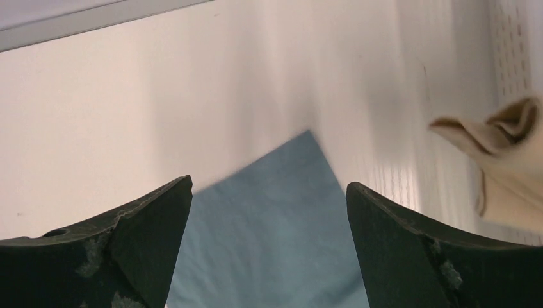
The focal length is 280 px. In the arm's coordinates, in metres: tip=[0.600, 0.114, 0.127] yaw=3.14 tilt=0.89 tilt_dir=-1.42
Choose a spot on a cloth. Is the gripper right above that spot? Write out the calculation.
Cloth: pixel (268, 253)
Where the gripper would land: (291, 172)
Error right in the picture ≈ -0.021 m
Error up in the picture ≈ -0.077 m
Picture right, in the arm's axes = (cos(yaw), sin(yaw)) = (cos(3.14), sin(3.14)) = (-1.000, 0.002)
Picture up, in the arm's axes = (-sin(yaw), cos(yaw)) = (-0.002, -1.000)
Move = error right · picture right + error up · picture up = -0.021 · (-1.000, 0.002) + (-0.077) · (-0.002, -1.000) = (0.021, 0.077) m
Target = tip + move = (0.600, 0.114) + (0.021, 0.077) = (0.621, 0.191) m
Distance to move = √(0.021² + 0.077²) = 0.080 m
Lined up (within 0.02 m)? 0.080 ≥ 0.02, so no
